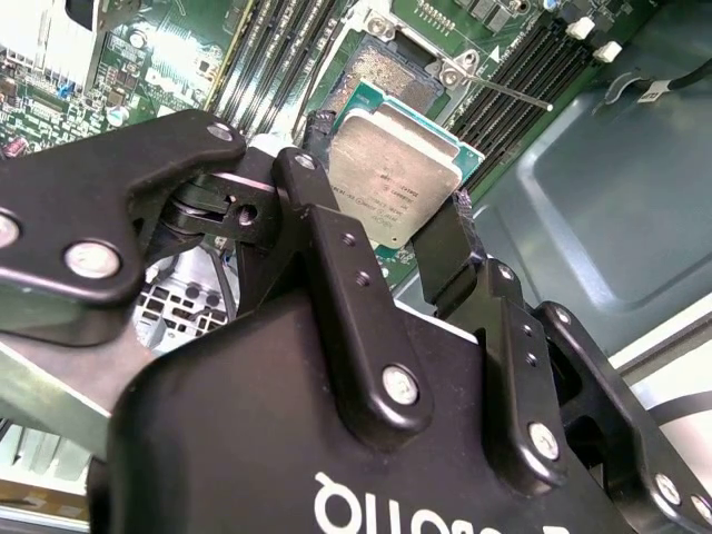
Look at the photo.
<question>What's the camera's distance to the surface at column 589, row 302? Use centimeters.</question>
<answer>around 18.4 centimetres</answer>
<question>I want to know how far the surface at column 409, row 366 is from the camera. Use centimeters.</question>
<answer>around 7.3 centimetres</answer>
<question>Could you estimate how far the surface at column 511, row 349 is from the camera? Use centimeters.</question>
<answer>around 9.4 centimetres</answer>
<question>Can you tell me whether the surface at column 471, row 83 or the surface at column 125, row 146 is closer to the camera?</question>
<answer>the surface at column 125, row 146</answer>
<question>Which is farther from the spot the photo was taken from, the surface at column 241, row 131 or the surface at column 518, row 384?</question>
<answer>the surface at column 241, row 131</answer>
